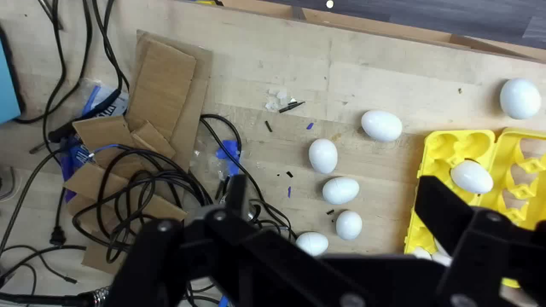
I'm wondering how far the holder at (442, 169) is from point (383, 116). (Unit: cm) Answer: 15.7 cm
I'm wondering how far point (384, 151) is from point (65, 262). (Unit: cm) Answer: 69.7 cm
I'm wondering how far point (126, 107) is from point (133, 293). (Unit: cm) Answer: 47.1 cm
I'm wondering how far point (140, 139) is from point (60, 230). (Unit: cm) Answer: 31.5 cm
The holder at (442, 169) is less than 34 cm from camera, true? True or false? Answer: false
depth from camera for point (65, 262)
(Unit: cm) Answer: 67.8 cm
